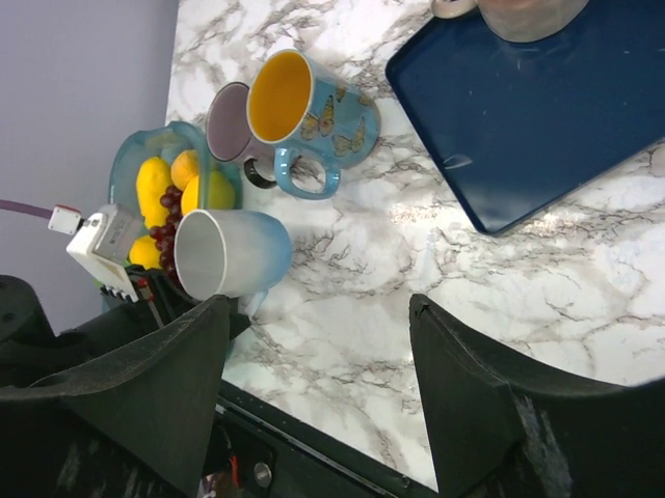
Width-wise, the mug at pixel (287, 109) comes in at 5.0 in.
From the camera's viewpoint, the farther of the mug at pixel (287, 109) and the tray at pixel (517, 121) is the mug.
